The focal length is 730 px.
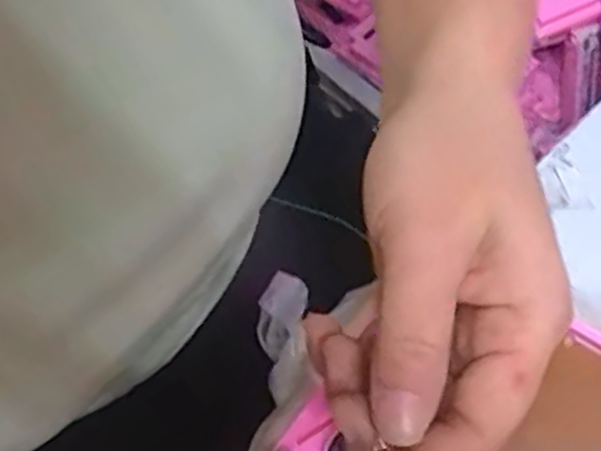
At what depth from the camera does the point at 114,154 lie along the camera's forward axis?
25.3 centimetres

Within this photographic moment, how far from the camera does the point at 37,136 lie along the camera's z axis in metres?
0.24

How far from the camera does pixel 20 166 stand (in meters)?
0.24

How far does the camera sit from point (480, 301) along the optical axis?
0.664ft

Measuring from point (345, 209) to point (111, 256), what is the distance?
1.069 feet

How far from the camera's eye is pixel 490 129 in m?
0.21

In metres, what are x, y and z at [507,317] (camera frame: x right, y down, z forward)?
(0.059, 0.026, 0.199)

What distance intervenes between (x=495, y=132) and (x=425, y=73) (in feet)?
0.09

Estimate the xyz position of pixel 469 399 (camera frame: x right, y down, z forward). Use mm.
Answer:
(48, 49, 197)

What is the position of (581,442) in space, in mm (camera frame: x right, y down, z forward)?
(108, 84, 260)

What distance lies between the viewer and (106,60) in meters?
0.24

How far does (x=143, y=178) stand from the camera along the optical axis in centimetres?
26.0

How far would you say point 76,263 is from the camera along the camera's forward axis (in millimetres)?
254

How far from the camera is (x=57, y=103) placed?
0.795ft
